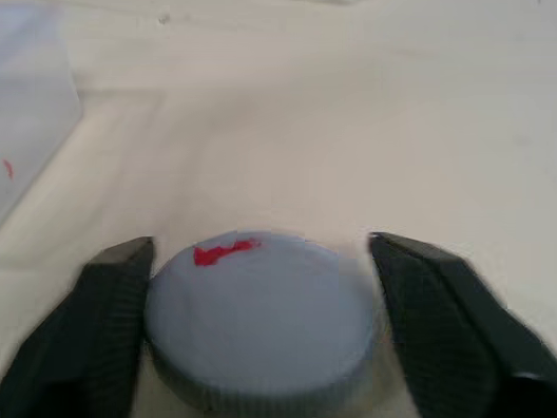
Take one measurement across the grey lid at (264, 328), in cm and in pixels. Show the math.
Actual span ≈ 4.7 cm
Edge pixels: (145, 318), (377, 339)
Apparent span = √((377 − 145)² + (339 − 318)²) = 233 px
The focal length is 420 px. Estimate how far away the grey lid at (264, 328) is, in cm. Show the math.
Depth = focal length × actual span ÷ apparent span = 420 × 4.7 ÷ 233 = 8.5 cm
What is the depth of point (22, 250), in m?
0.140
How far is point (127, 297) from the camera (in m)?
0.078
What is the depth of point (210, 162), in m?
0.168
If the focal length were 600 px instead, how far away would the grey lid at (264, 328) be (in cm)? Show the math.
Depth = focal length × actual span ÷ apparent span = 600 × 4.7 ÷ 233 = 12.1 cm
